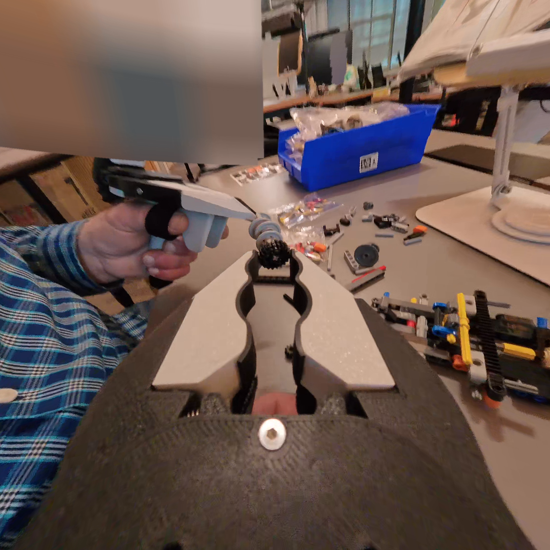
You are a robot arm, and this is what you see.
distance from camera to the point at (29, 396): 14 centimetres
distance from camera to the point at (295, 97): 170 centimetres
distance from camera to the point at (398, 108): 52 centimetres
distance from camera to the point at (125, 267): 25 centimetres
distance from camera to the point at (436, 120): 200 centimetres
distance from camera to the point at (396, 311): 21 centimetres
